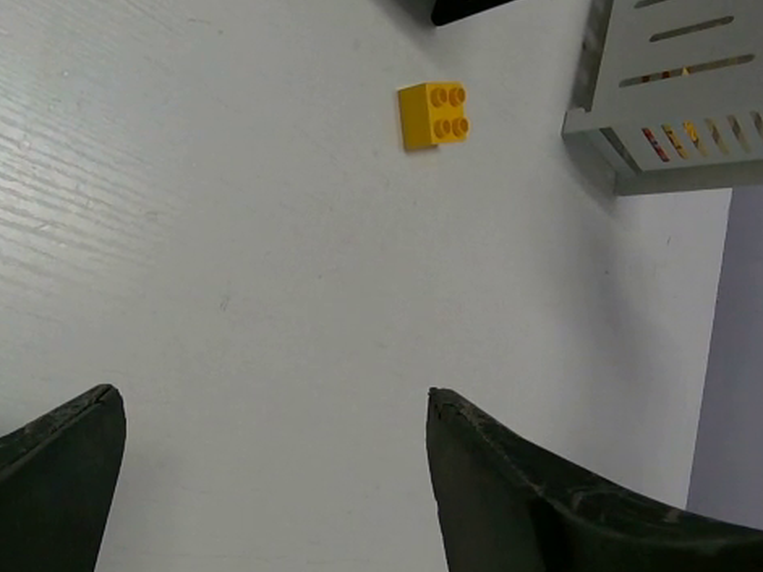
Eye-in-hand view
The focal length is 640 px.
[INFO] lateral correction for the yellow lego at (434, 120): Right
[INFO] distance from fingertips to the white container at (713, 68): 16 inches
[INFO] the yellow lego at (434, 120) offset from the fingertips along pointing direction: 9 inches
